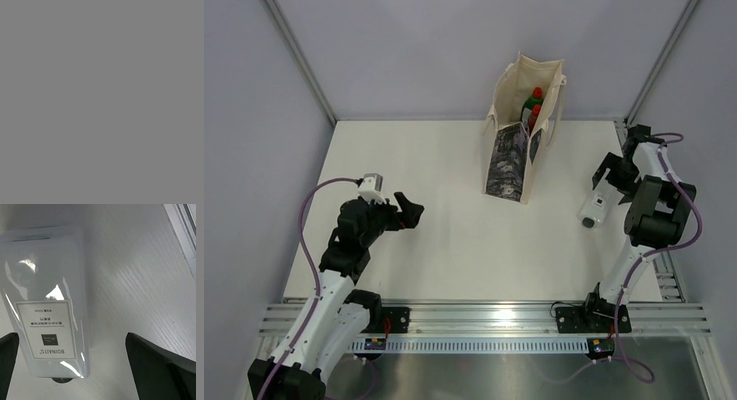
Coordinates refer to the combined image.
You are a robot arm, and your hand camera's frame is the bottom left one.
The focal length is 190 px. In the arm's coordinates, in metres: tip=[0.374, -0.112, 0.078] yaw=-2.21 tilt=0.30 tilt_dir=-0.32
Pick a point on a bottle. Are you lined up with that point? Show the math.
Bottle: pixel (43, 316)
Spot straight below the gripper: (74, 320)
Gap right in the picture: about -0.027 m
Gap up in the picture: about 0.004 m
Picture right, in the arm's axes = (cos(yaw), sin(yaw)) = (cos(-2.21), sin(-2.21)) = (-0.597, -0.803)
Picture up, in the arm's axes = (-sin(yaw), cos(yaw)) = (0.803, -0.597)
Move = gap right * picture right + gap up * picture up = -0.027 * (-0.597, -0.803) + 0.004 * (0.803, -0.597) = (0.019, 0.019) m
Target = tip + move = (0.374, -0.112) + (0.019, 0.019) = (0.393, -0.093) m
Length of the move = sqrt(0.019^2 + 0.019^2) = 0.027 m
Lined up (within 0.02 m)? 0.027 >= 0.02, so no
